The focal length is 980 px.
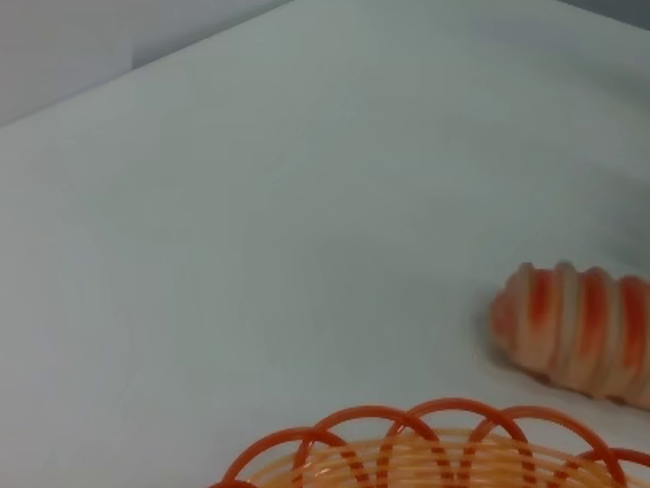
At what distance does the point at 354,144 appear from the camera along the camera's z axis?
55.0cm

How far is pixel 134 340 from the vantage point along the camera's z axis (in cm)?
37.9

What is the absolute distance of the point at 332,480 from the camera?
12.37 inches

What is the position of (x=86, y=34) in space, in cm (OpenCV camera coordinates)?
(-12.8, -11.3, 52.0)

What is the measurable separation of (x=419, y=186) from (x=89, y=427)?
0.816 ft

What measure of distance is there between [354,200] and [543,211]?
0.337 feet

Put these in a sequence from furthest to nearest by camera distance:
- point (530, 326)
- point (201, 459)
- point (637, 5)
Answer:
1. point (637, 5)
2. point (530, 326)
3. point (201, 459)

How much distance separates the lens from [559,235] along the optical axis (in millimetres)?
509

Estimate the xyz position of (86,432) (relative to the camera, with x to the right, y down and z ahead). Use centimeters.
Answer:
(-8.3, 6.5, 33.5)

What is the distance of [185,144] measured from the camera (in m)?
0.515

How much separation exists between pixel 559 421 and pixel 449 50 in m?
0.390

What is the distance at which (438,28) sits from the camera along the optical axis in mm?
726

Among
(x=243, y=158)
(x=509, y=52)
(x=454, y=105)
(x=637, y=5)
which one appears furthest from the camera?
(x=637, y=5)

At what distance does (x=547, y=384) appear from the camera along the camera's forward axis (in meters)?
0.409

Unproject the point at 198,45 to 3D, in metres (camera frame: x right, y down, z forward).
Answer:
(-0.080, -0.127, 0.621)

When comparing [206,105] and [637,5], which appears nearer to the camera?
[206,105]

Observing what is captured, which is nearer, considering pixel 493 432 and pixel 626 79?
pixel 493 432

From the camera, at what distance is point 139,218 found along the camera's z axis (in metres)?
0.449

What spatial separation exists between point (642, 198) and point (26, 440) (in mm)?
371

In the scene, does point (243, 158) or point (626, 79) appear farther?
point (626, 79)

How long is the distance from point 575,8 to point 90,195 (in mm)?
503

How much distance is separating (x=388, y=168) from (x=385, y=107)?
76 millimetres

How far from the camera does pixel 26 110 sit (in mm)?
504
